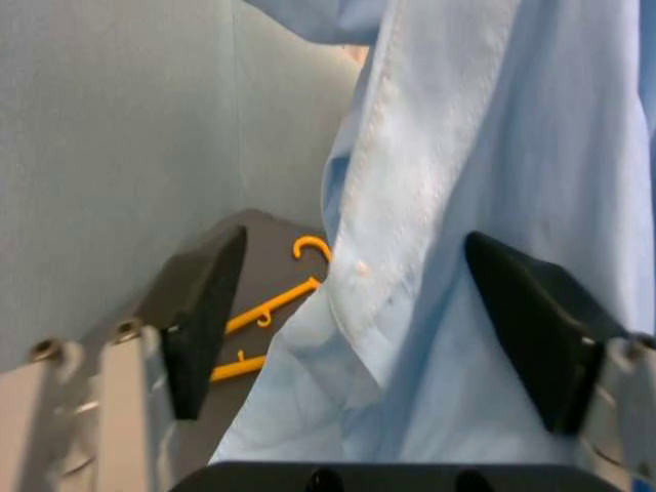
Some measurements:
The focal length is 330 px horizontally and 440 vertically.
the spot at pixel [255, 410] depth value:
34.4 cm
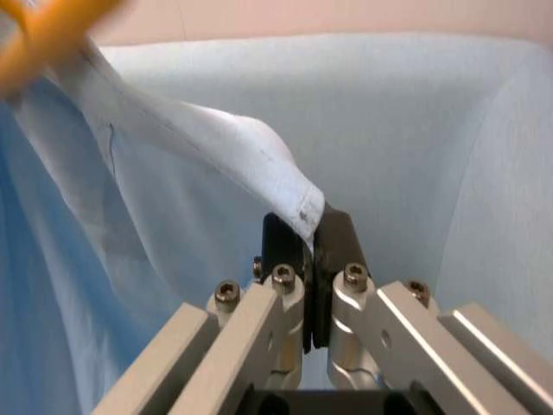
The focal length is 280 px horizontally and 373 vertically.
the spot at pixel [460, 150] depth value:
42.2 cm
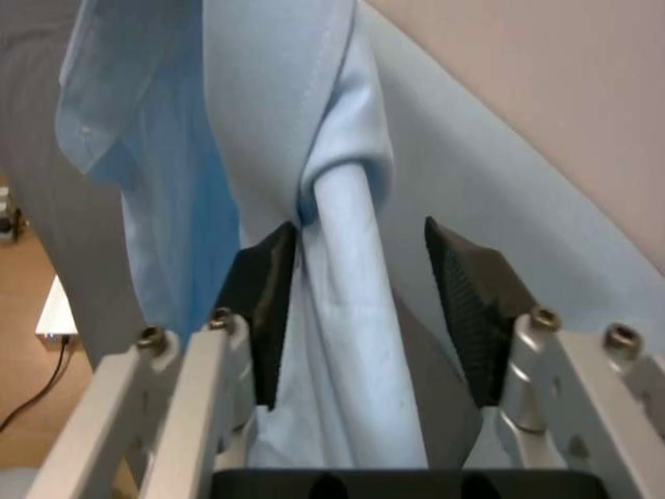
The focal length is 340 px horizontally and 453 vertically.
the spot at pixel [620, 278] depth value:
55.0 cm
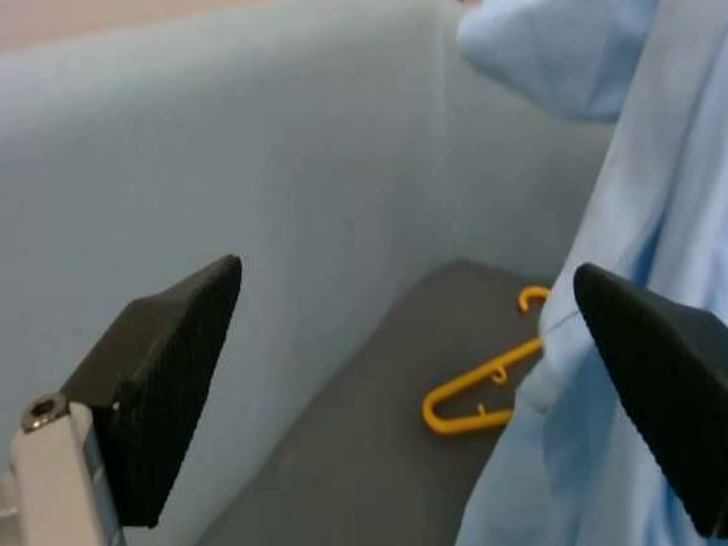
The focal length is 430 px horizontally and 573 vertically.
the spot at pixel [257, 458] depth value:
53.3 cm
